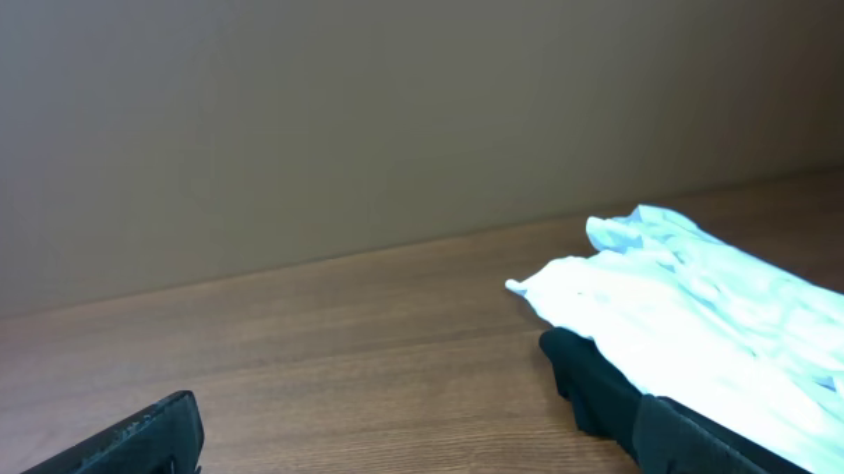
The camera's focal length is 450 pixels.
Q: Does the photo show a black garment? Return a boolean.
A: True
